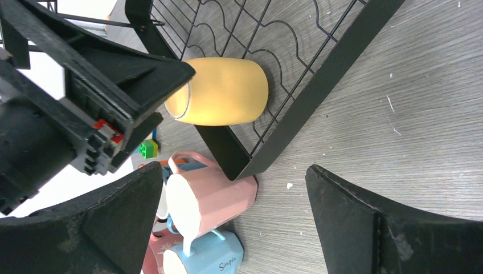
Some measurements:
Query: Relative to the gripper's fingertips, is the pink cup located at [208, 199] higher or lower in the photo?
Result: Lower.
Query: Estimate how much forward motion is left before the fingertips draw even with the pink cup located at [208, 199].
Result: 52 millimetres.
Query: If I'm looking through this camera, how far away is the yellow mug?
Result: 254 millimetres.
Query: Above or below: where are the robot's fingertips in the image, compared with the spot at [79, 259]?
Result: Above.
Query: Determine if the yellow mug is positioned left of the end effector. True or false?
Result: True.
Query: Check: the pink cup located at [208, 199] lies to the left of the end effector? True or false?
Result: True.
